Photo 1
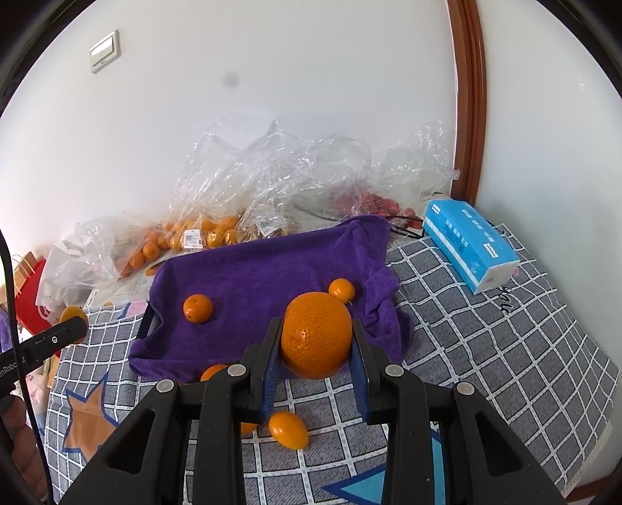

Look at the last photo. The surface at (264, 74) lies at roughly 341 mm from the camera.
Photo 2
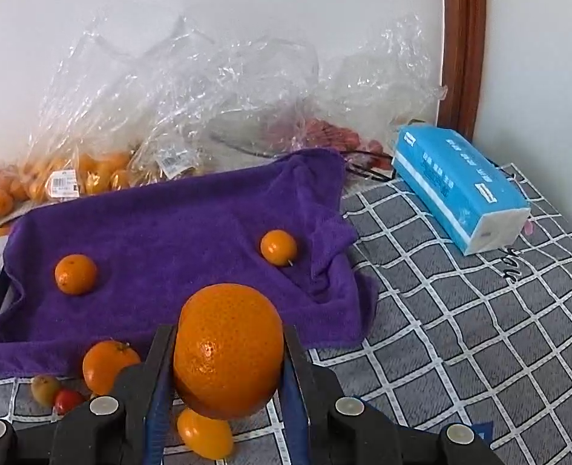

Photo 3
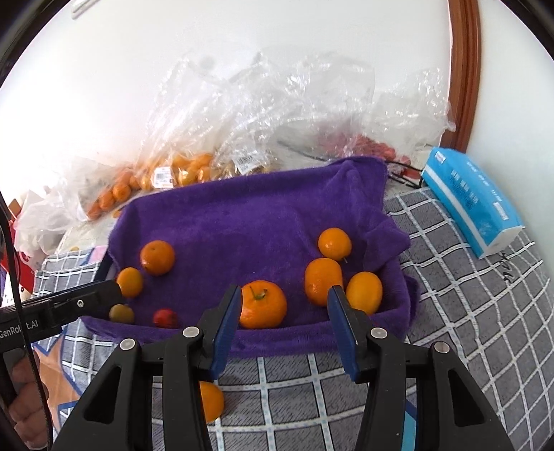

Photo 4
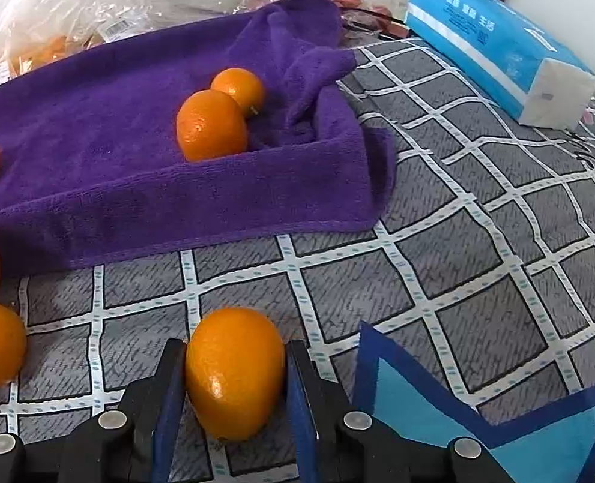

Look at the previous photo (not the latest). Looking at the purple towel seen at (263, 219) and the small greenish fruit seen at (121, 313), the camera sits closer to the small greenish fruit.
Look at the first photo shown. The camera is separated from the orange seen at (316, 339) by 94 mm.
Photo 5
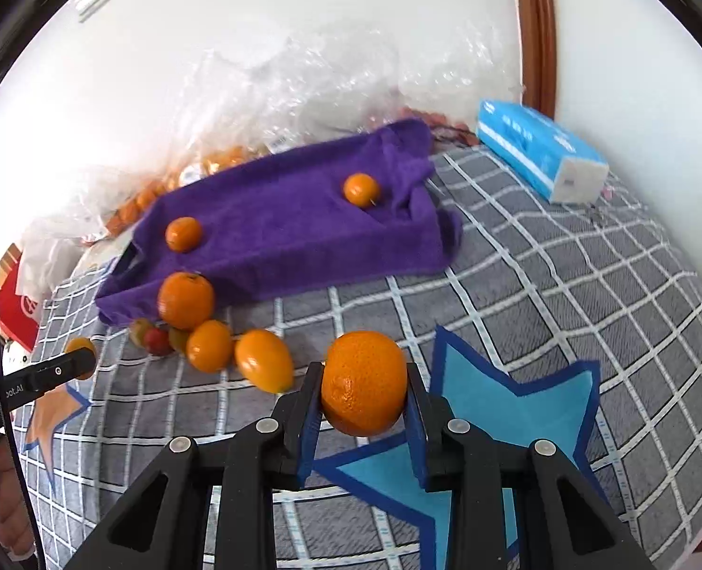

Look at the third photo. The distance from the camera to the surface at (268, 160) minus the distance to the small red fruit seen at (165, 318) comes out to 143 mm.
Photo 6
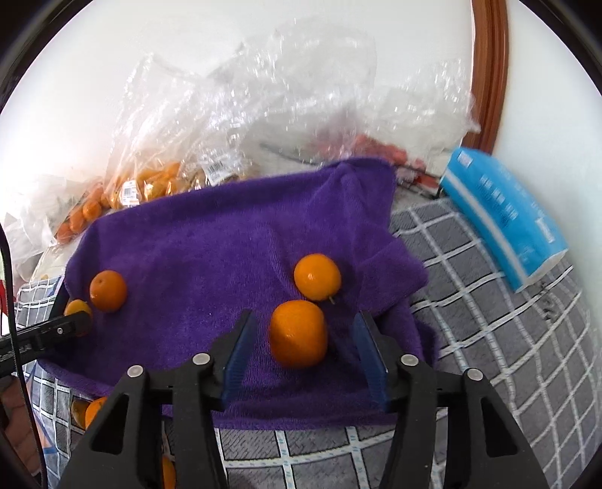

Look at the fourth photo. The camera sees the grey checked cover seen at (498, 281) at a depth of 132 mm.
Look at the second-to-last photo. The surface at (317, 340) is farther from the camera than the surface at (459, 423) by 109 mm.
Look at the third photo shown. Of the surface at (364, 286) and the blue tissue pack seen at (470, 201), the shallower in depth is the surface at (364, 286).
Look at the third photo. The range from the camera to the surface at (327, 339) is 143 mm.
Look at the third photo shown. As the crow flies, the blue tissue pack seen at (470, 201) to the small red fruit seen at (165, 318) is 348 mm.
